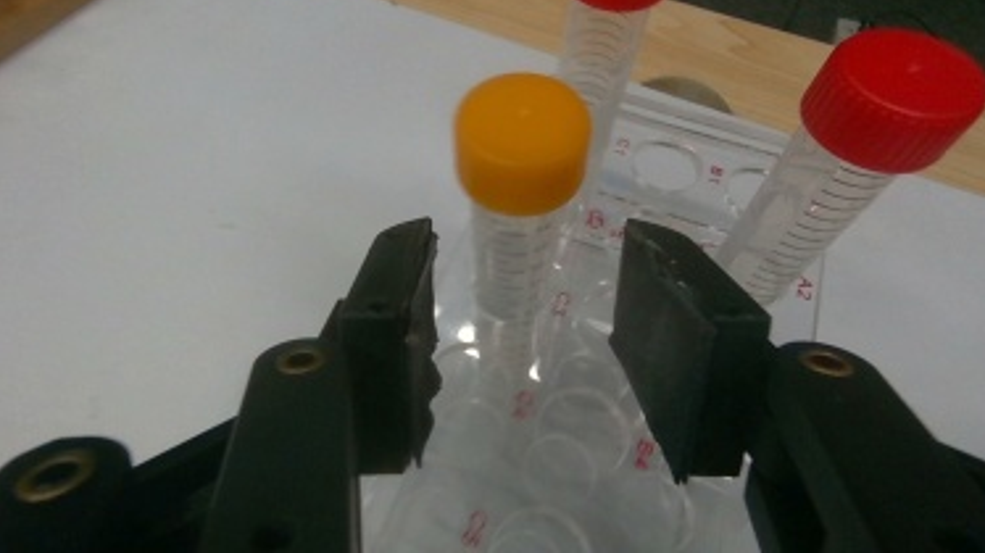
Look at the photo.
[INFO] the orange cap at pixel (522,122) - width: 0.7 in.
[INFO] lens-to-orange cap at pixel (522,122) distance: 3.3 in.
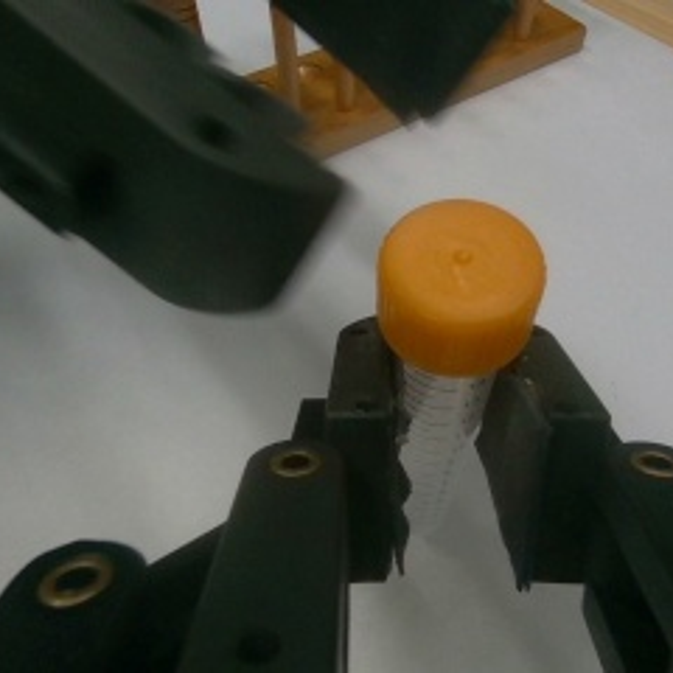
[INFO] lens-to-orange cap at pixel (461,264) distance: 2.5 in.
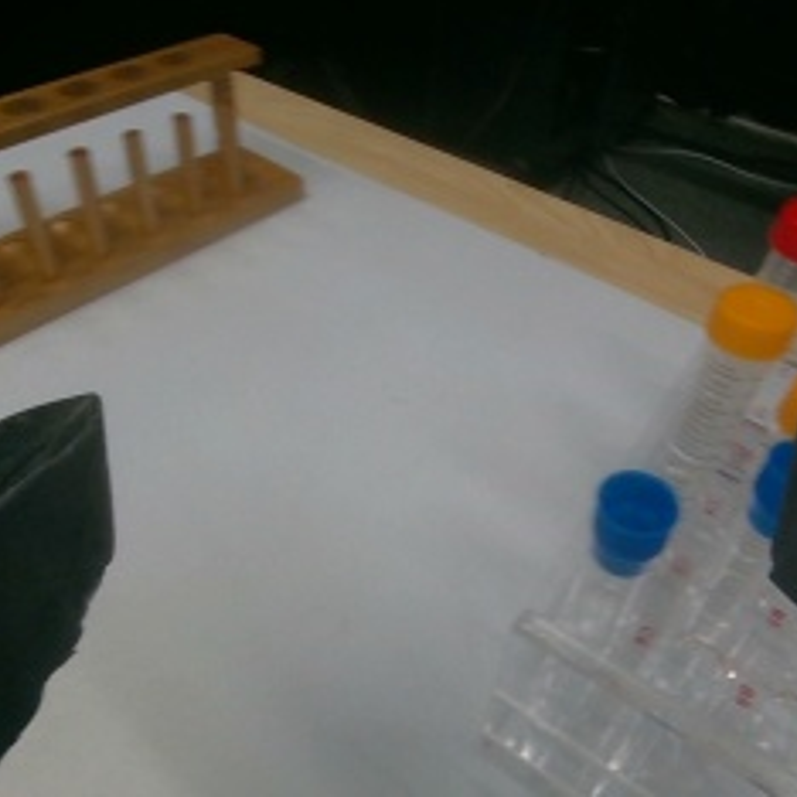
[INFO] lens-to-blue cap at pixel (635,516) distance: 6.2 in.
